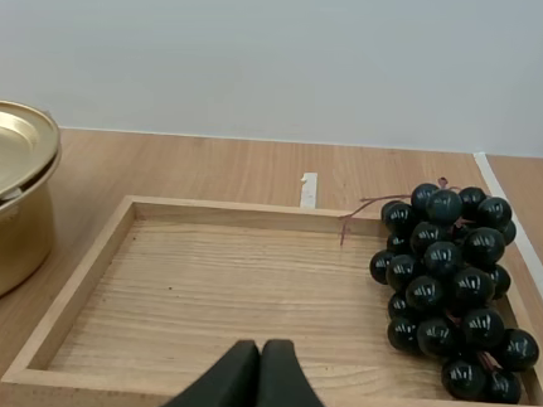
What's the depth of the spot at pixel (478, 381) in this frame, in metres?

0.215 m.

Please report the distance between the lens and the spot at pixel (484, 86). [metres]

0.435 m.

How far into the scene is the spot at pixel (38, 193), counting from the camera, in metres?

0.304 m.

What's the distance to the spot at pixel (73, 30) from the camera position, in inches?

17.9 in.

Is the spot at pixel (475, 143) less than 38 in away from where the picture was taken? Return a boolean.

True

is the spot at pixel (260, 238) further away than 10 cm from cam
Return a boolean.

True

